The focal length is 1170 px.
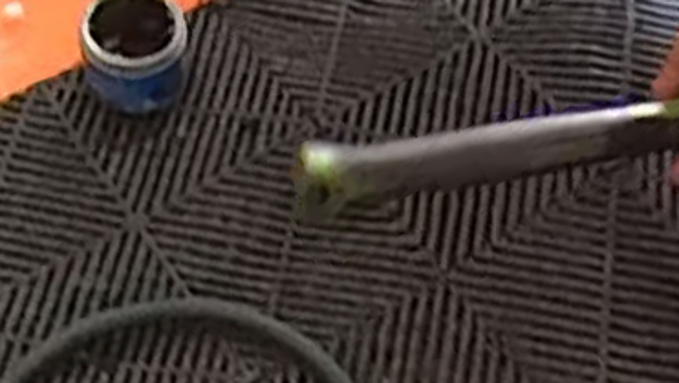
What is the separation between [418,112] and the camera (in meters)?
1.164

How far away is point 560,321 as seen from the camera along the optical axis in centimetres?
104.2

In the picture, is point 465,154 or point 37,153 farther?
point 37,153

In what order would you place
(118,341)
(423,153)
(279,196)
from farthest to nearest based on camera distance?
(279,196) → (118,341) → (423,153)

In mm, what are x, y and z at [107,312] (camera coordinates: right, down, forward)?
(-203, 106, 1006)

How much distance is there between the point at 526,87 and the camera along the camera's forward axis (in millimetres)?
1177

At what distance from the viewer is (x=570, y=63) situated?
3.920 ft

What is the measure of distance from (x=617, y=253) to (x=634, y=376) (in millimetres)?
117

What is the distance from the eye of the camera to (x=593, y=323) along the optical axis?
1.044m

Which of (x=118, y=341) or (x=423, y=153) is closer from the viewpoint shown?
(x=423, y=153)

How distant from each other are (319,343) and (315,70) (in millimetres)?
305

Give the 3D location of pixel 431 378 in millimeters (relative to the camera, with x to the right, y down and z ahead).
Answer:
(78, 160, 1008)

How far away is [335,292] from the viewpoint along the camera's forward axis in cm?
104.5

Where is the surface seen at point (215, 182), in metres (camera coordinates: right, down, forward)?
(-0.118, -0.009, 1.108)

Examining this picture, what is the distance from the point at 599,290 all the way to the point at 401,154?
0.557 meters

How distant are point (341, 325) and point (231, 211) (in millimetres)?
158

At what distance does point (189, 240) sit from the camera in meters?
1.072

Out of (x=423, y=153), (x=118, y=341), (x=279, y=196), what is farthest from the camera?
(x=279, y=196)

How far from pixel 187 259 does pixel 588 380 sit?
1.192 ft

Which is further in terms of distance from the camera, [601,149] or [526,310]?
[526,310]

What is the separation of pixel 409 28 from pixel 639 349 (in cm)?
40.7

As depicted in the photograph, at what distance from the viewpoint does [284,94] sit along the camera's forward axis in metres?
1.160

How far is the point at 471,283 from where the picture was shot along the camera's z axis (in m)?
1.055
